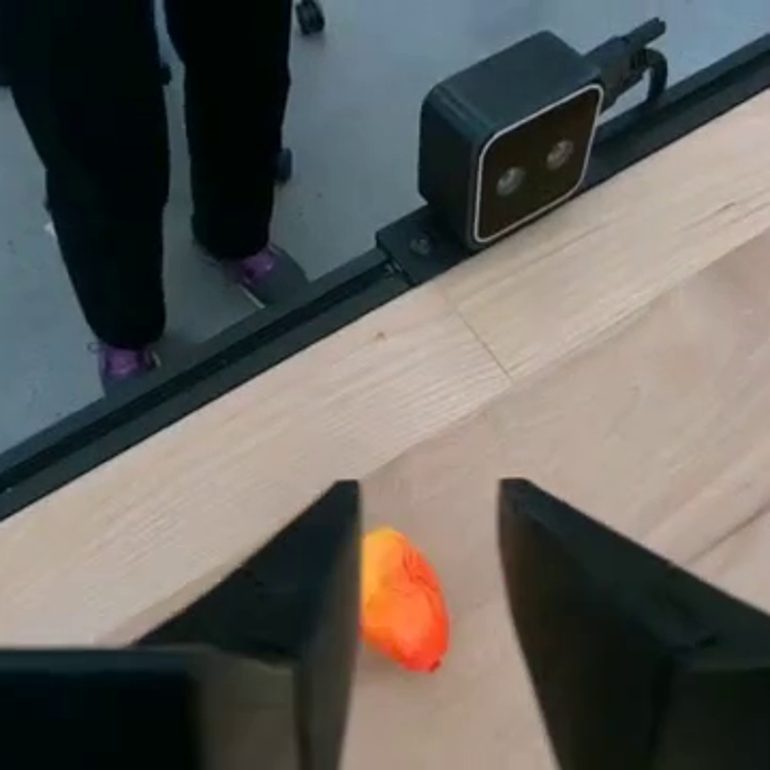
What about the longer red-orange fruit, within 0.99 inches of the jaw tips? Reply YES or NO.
NO
